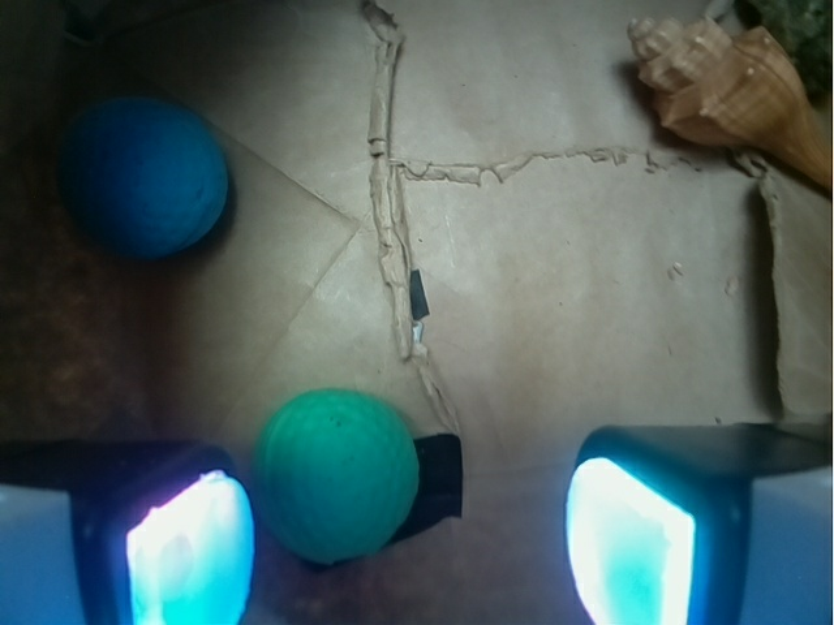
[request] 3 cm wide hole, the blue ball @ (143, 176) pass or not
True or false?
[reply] false
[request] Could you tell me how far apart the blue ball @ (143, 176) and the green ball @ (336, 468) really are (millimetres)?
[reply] 82 mm
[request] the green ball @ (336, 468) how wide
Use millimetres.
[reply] 40 mm
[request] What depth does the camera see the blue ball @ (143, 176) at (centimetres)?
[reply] 9.9 cm
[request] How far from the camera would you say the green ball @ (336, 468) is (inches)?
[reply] 3.8 in
